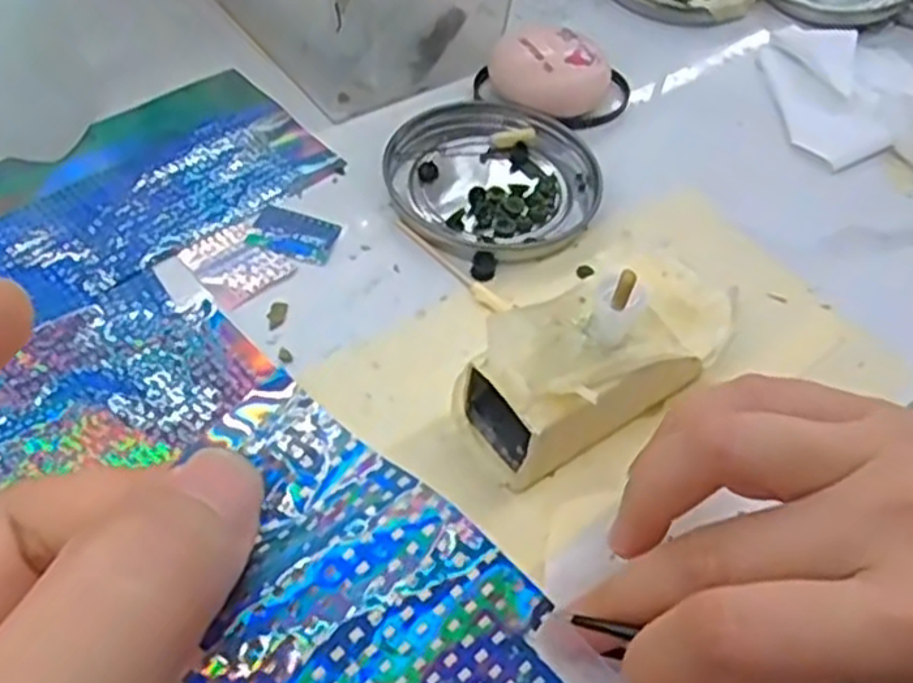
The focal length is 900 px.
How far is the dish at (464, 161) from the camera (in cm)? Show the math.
Opposite edges: (383, 181), (603, 181)
Actual size ≈ 8.2 cm
Apparent size = 603 - 383 = 220 px
Distance from the camera = focal length × actual size / apparent size = 900 × 8.2 / 220 = 33.5 cm
